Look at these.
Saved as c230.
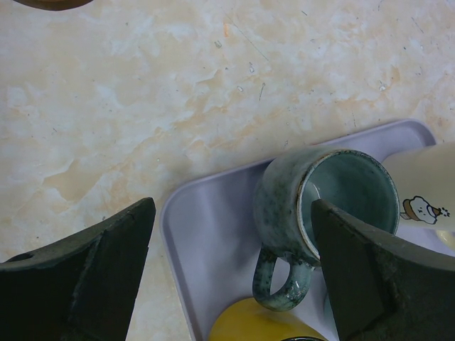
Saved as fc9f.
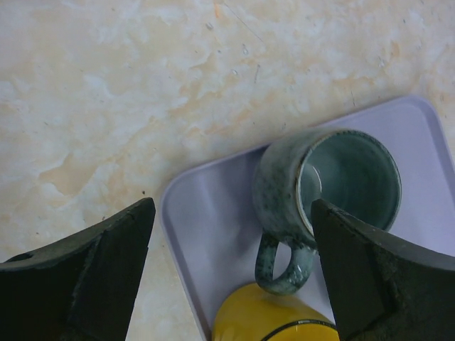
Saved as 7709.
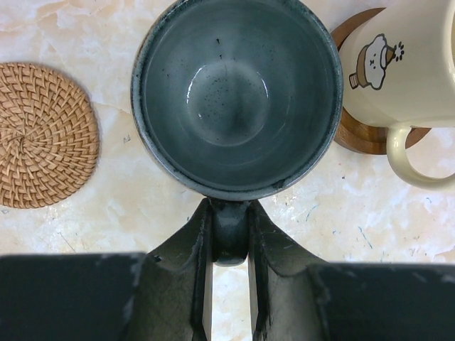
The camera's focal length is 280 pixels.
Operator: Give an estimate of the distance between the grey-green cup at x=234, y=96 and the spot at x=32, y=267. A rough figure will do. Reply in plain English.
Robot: The straight-line distance between the grey-green cup at x=234, y=96 and the spot at x=32, y=267 is 11 cm.
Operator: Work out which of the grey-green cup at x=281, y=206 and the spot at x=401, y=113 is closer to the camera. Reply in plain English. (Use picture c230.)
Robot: Looking at the grey-green cup at x=281, y=206 and the spot at x=401, y=113, what sits nearer the lens is the grey-green cup at x=281, y=206.
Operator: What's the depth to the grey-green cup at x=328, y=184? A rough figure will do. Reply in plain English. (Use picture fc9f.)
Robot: The depth of the grey-green cup at x=328, y=184 is 25 cm.
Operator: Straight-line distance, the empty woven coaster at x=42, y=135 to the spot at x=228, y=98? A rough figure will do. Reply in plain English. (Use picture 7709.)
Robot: As the crow flies, the empty woven coaster at x=42, y=135 to the spot at x=228, y=98 is 14 cm.
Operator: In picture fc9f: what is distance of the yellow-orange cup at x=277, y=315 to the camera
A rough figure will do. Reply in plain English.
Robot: The camera is separated from the yellow-orange cup at x=277, y=315 by 18 cm.
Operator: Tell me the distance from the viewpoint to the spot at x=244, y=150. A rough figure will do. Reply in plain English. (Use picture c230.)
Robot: The scene depth at the spot at x=244, y=150 is 26 cm.
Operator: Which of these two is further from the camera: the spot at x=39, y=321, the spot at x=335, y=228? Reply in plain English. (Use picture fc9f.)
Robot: When the spot at x=39, y=321 and the spot at x=335, y=228 are compared by camera distance, the farther is the spot at x=335, y=228.
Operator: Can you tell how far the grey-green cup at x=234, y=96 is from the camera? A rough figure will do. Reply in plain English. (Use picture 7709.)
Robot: The distance from the camera to the grey-green cup at x=234, y=96 comes out to 13 cm.
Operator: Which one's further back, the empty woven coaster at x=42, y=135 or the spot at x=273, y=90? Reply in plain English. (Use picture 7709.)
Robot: Between the empty woven coaster at x=42, y=135 and the spot at x=273, y=90, the more distant from the lens is the empty woven coaster at x=42, y=135.
